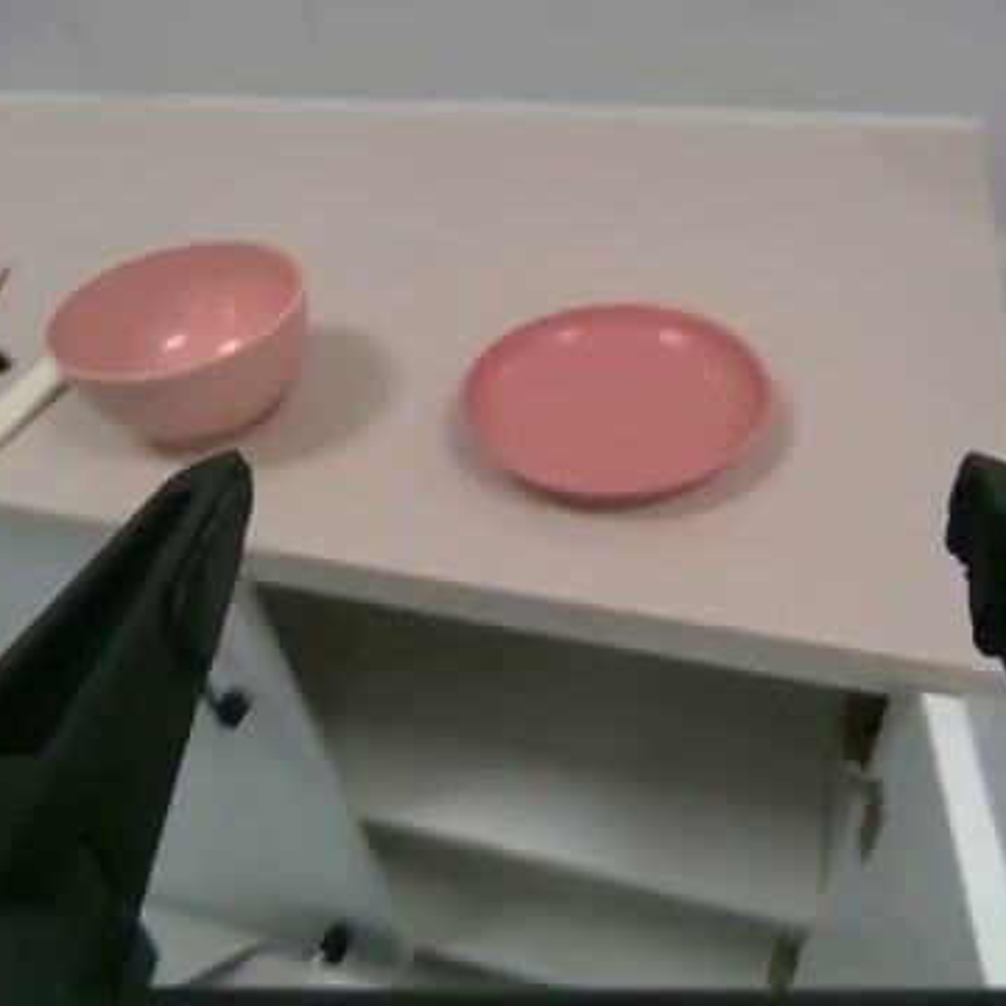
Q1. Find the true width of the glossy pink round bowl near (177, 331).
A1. 14.2 cm.

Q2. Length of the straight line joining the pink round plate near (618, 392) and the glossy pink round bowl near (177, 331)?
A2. 27.4 cm.

